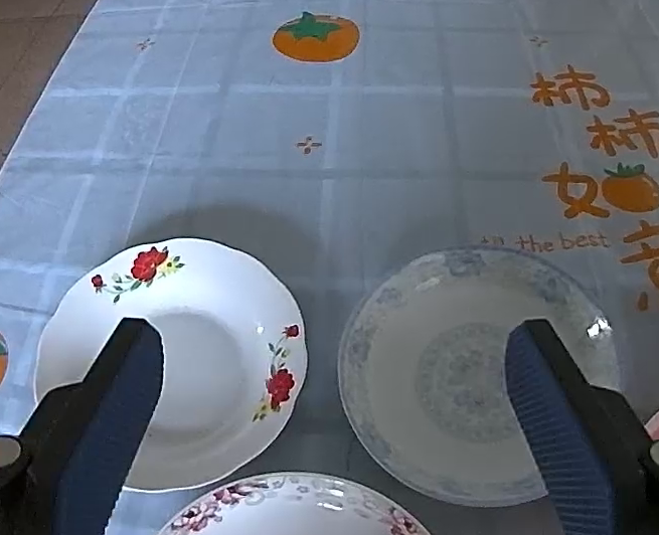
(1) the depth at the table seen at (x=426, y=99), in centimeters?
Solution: 54.4 cm
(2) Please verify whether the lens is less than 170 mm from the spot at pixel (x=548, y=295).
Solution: No
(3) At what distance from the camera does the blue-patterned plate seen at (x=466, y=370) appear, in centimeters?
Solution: 38.9 cm
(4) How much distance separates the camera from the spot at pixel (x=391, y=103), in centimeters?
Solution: 54.2 cm
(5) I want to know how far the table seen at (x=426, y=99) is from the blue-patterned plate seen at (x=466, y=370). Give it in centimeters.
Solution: 26.9 cm
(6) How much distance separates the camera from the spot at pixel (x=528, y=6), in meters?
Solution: 0.629 m
